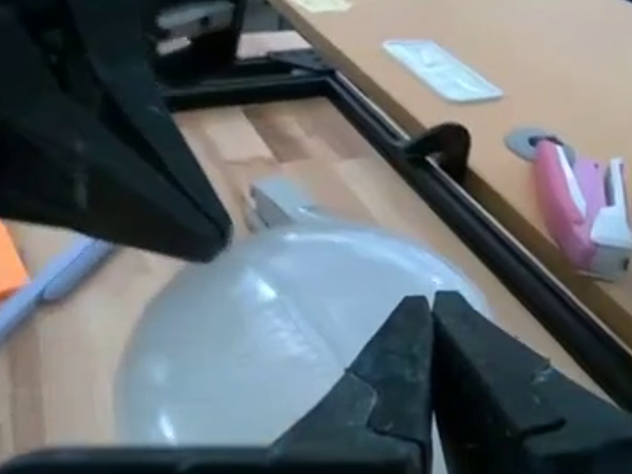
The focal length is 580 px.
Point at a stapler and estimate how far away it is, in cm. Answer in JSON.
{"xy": [579, 186], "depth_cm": 49.5}
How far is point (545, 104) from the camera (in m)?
0.69
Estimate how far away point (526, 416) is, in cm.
6.2
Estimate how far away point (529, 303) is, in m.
0.40
